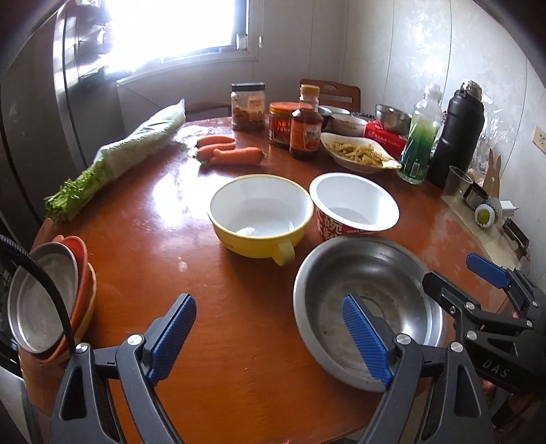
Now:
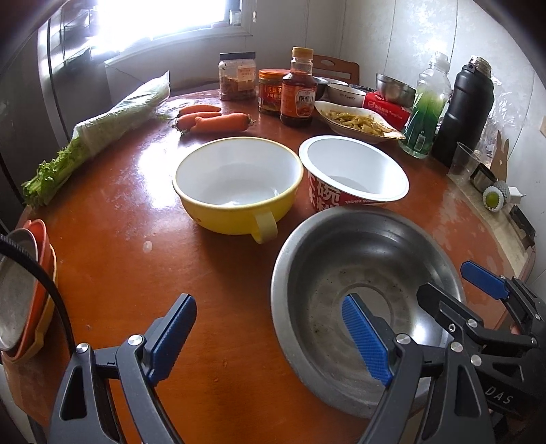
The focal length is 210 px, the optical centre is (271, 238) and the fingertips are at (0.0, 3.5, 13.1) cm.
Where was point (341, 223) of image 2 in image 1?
[344, 248]
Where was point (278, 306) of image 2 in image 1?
[299, 311]
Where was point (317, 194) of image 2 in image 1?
[324, 225]
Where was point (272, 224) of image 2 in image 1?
[291, 251]
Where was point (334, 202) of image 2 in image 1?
[338, 232]
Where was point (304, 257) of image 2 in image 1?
[316, 274]
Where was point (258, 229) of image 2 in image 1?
[280, 254]
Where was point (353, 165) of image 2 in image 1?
[353, 199]
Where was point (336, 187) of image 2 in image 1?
[339, 220]
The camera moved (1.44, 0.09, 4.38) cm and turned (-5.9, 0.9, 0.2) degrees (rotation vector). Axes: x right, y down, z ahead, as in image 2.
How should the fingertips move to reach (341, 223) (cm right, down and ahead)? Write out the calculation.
Same point in image 1: (344, 248)
Lens distortion: small
With the camera's turn undone = (344, 248) rotated by (5.9, -0.9, -0.2) degrees = (340, 226)
Disparity in y = 226 - 223 = 3 px, too small to triangulate
Depth by eye ≈ 14.5 cm
Right of the camera ≈ 5.1 cm
Down from the camera ≈ -1.1 cm
Offset = (right, down, depth) - fingertips = (5.1, -1.1, 14.5) - (0.0, 3.5, 13.1) = (5.1, -4.6, 1.4) cm
Between the fingers? no
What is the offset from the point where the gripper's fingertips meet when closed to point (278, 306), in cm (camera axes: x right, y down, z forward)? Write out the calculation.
Same point in image 1: (299, 311)
Lens distortion: too large to triangulate
Depth by eye ≈ 10.1 cm
Right of the camera = (x - centre x) · depth / focal length = (278 - 271) · 10.1 / 210 = 0.3 cm
Down from the camera = (y - centre y) · depth / focal length = (306 - 238) · 10.1 / 210 = 3.3 cm
Offset = (right, down, depth) - fingertips = (0.3, 3.3, 10.1) - (0.0, 3.5, 13.1) = (0.3, -0.2, -3.0) cm
Between the fingers? maybe
